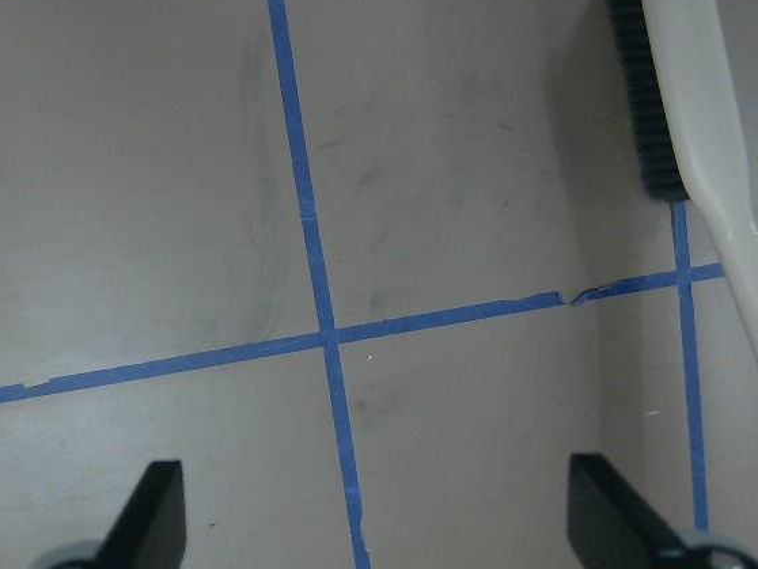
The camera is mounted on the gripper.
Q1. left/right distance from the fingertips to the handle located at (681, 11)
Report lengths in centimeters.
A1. Right by 17.9 centimeters

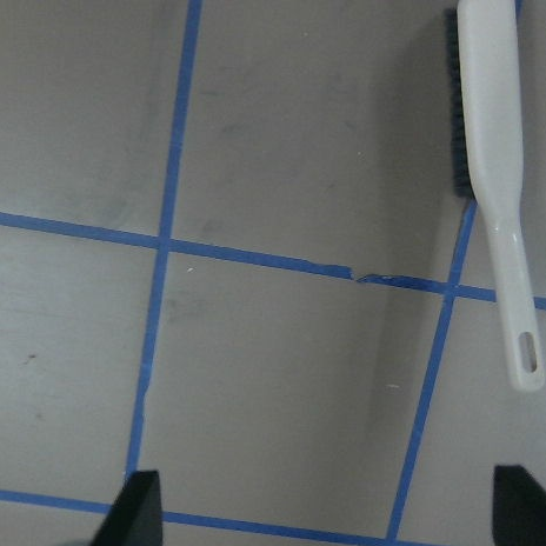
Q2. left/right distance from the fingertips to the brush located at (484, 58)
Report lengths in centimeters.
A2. Right by 12.1 centimeters

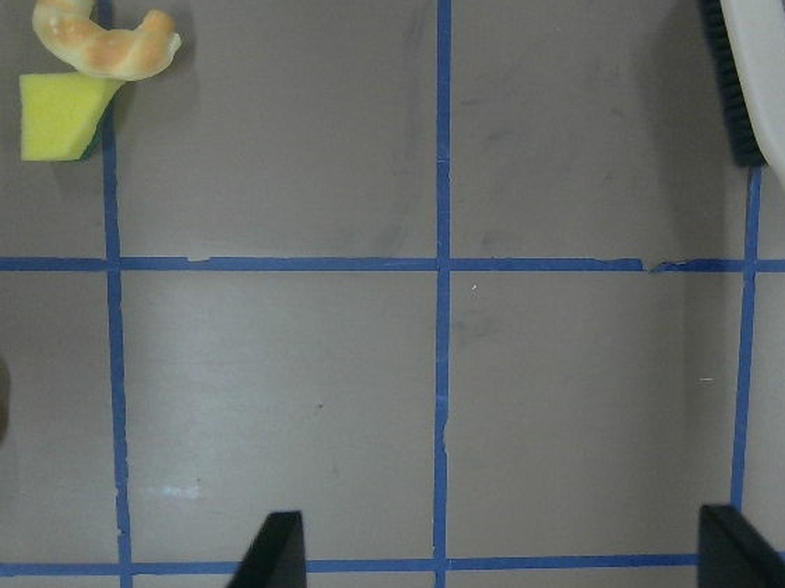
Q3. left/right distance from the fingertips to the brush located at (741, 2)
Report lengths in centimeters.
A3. Right by 18.0 centimeters

